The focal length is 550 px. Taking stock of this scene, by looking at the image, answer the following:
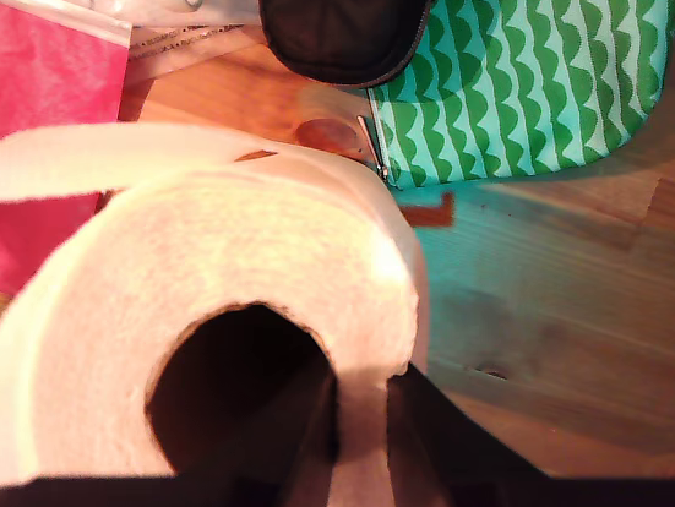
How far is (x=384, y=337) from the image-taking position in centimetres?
11.2

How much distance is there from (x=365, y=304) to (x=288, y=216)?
2.3cm

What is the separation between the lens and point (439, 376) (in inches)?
13.30

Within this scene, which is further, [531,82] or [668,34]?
[531,82]

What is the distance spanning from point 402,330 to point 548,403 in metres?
0.265

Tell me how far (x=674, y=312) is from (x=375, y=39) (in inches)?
9.34

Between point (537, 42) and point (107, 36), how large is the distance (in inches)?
9.07

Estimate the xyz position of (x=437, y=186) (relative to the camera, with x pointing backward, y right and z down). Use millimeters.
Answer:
(-319, 58, -39)

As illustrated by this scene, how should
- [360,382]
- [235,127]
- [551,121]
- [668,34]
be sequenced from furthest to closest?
[235,127]
[551,121]
[668,34]
[360,382]

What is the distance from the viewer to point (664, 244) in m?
0.319

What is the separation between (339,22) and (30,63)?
0.597ft

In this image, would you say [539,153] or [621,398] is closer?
[539,153]

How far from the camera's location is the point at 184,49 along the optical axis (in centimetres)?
30.9

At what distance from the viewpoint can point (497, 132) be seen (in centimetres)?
28.9

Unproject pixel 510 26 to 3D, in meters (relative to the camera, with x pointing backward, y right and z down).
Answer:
(-0.285, 0.089, -0.117)

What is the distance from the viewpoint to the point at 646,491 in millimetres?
56

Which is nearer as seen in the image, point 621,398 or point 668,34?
point 668,34

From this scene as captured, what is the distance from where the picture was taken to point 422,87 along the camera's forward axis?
294 millimetres

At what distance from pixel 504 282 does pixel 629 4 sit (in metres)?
0.156

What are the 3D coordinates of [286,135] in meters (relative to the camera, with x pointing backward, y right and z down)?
(-0.315, -0.029, -0.067)

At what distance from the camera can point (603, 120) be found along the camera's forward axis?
0.902ft

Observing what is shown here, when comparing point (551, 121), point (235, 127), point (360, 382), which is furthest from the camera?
point (235, 127)

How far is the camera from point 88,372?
11.5cm
